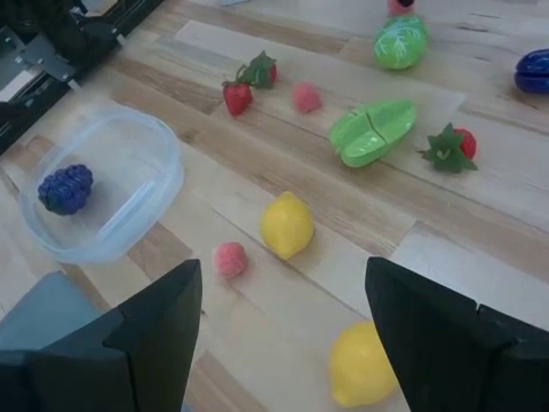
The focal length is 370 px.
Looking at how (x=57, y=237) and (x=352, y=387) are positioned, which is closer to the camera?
(x=352, y=387)

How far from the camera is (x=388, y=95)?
372 millimetres

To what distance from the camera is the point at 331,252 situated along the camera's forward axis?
30.6 centimetres

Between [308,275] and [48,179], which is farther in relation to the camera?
[48,179]

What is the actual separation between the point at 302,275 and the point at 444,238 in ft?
0.36

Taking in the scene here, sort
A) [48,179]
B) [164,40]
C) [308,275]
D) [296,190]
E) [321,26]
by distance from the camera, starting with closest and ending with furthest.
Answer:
[308,275] < [296,190] < [48,179] < [321,26] < [164,40]

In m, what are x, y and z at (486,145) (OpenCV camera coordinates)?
(0.173, -0.049, 0.315)

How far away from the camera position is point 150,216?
1.194 feet

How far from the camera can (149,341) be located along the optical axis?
64mm

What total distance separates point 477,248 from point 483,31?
23.3cm

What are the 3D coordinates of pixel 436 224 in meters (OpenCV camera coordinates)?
(0.123, 0.015, 0.293)

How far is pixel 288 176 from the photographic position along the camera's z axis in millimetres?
357

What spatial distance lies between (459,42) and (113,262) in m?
0.41

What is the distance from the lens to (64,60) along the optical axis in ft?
1.85

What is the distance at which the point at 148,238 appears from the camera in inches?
14.53

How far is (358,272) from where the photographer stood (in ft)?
0.96

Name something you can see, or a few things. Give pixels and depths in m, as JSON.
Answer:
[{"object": "strawberry", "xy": [239, 97], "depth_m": 0.408}]

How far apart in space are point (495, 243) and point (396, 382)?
12.5 centimetres
